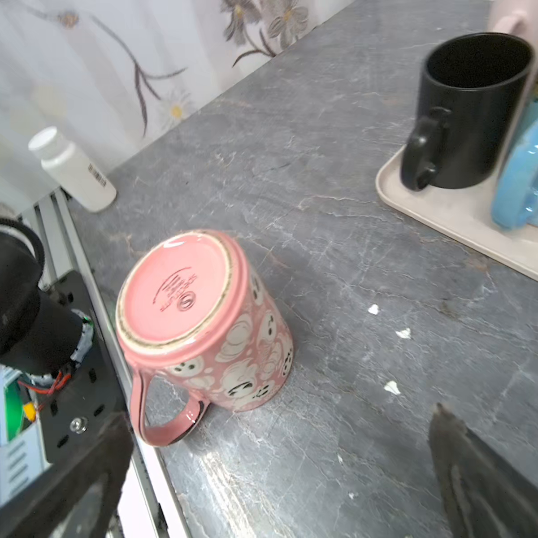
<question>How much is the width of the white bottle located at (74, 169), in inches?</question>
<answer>That'd be about 2.1 inches.</answer>
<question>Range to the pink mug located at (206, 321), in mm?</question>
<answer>Somewhere near 158 millimeters.</answer>
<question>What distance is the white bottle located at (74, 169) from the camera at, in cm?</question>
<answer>Estimated at 40.8 centimeters.</answer>
